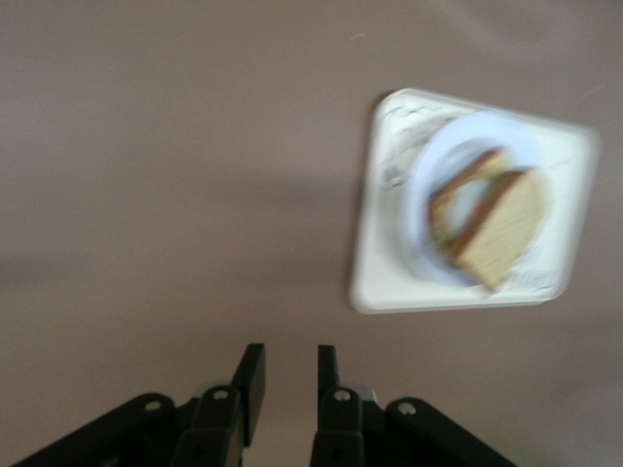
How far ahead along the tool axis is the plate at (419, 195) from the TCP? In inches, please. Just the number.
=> 12.7
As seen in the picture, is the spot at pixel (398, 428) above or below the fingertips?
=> below
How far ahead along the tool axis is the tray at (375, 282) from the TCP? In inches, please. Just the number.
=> 12.4
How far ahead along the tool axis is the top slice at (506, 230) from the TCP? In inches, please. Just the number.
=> 12.9
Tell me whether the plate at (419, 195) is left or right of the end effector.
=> right
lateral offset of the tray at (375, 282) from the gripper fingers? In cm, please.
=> right 8.7
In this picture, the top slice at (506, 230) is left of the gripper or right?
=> right
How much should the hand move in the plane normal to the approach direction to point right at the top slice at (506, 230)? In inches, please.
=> right 10.2, up 1.7
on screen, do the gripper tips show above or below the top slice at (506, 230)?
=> below
